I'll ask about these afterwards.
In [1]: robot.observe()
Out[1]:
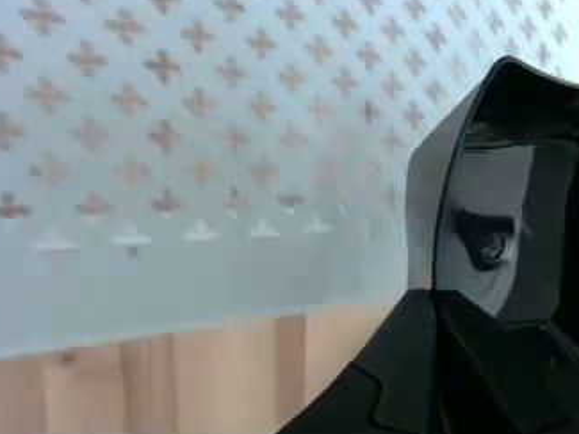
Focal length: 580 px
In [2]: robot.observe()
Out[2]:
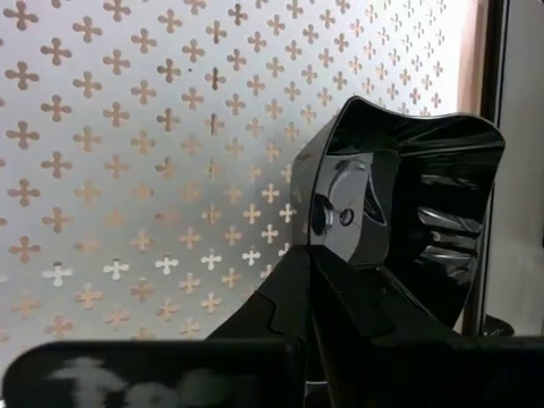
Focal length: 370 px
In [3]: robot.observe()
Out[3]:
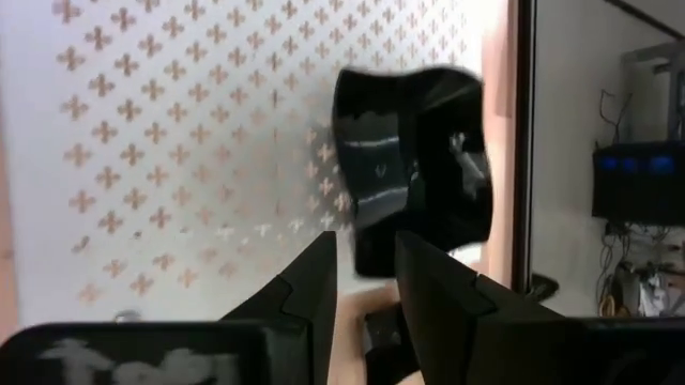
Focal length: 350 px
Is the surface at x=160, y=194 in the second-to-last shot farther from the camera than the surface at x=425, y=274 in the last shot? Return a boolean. true
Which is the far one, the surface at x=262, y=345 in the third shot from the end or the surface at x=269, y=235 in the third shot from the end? the surface at x=262, y=345 in the third shot from the end
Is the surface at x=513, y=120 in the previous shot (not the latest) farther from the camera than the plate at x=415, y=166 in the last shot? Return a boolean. true
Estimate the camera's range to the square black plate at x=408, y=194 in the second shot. about 0.15m
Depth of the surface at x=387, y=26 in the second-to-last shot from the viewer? about 0.17m
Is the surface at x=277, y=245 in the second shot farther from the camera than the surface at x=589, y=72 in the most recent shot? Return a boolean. false
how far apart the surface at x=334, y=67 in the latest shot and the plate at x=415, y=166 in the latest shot about 0.06m
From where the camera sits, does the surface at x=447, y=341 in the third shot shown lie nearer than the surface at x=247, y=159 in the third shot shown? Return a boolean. true
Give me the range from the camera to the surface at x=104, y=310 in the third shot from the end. about 0.14m
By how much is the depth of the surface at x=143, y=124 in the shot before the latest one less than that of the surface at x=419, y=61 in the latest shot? 0.08m
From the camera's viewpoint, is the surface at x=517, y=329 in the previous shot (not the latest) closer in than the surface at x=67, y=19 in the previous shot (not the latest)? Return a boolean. false
